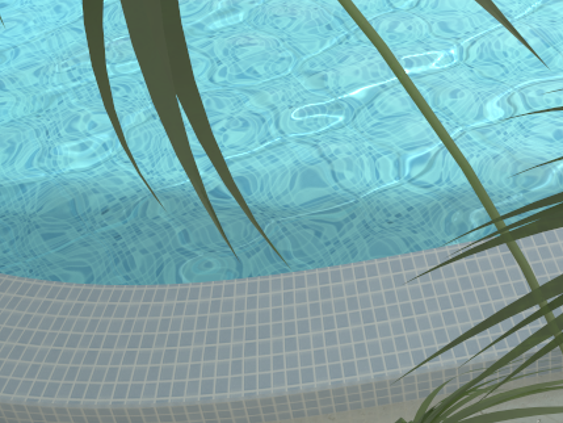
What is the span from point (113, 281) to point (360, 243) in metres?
0.67

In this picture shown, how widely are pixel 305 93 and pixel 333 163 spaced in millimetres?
385

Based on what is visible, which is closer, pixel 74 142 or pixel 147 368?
pixel 147 368

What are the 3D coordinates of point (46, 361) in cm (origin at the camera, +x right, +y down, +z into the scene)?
(-49, 32, 248)

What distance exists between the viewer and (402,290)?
8.14 ft

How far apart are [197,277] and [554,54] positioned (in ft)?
4.57

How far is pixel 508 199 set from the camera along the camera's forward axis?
3.17 metres

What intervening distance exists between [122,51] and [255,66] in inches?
19.9

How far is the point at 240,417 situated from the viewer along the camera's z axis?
2357mm

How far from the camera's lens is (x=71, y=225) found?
337cm

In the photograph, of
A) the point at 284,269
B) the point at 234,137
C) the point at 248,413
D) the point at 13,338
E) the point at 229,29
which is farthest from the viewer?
the point at 229,29

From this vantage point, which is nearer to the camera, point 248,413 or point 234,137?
point 248,413

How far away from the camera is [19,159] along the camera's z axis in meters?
3.66

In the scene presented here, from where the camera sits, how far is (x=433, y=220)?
3149 mm

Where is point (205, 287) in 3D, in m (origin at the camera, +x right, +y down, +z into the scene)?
(-0.17, 0.17, 2.59)

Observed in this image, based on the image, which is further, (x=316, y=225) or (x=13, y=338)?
(x=316, y=225)

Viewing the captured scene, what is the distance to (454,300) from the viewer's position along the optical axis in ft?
7.99

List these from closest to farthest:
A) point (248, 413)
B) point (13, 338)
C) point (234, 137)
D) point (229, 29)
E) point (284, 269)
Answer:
point (248, 413), point (13, 338), point (284, 269), point (234, 137), point (229, 29)

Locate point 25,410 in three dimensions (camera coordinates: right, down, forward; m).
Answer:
(-0.52, 0.41, 2.42)

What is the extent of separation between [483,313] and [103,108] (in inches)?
71.4

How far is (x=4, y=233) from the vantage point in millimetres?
3388

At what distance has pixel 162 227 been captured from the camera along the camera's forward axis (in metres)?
3.30

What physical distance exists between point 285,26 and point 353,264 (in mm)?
1651
